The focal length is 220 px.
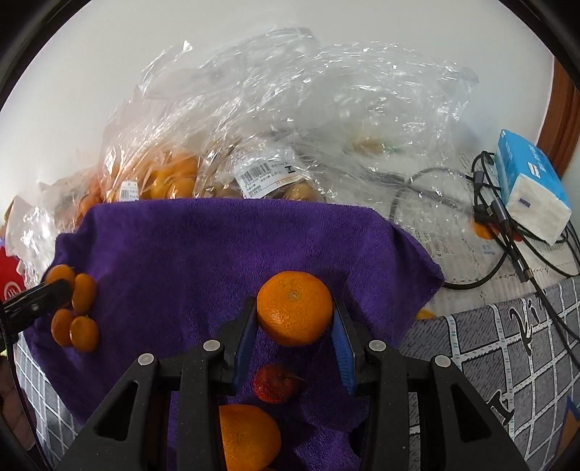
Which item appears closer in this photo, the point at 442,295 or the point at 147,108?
the point at 442,295

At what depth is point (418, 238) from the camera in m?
0.153

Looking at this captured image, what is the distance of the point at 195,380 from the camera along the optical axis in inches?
2.19

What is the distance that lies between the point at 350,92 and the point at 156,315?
24.3 centimetres

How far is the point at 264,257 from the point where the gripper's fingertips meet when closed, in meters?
0.045

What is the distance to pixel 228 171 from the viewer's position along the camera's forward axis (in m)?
0.173

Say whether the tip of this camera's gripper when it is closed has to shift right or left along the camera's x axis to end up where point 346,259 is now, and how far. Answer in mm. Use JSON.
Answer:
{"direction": "right", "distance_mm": 30}

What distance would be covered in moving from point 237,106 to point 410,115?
166 mm

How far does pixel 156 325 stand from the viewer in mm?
138

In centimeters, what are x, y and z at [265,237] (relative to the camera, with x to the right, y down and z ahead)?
(-1.9, -0.7, 15.3)

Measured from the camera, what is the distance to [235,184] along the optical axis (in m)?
0.172

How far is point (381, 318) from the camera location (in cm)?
9.7

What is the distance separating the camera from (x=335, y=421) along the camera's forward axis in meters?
0.078

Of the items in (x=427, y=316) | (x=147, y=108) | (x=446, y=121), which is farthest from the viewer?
(x=147, y=108)

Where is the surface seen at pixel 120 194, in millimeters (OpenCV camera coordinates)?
(-216, -66, 212)

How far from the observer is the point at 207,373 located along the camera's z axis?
6.0 cm

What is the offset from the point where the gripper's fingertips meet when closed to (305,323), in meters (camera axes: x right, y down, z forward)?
(0.004, -0.003, -0.035)

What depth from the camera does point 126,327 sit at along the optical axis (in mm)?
138

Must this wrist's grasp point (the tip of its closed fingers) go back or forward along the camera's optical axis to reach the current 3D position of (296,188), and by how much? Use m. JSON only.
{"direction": "forward", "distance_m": 0.034}

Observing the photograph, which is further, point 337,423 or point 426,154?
point 426,154

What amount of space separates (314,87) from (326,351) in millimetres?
197

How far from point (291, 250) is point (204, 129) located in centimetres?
17.1

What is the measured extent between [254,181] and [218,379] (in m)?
0.143

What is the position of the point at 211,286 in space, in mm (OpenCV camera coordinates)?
(-60, 29, 151)

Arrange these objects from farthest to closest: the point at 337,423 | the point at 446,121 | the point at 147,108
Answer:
the point at 147,108 → the point at 446,121 → the point at 337,423

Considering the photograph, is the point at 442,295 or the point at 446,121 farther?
the point at 446,121

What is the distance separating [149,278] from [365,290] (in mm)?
170
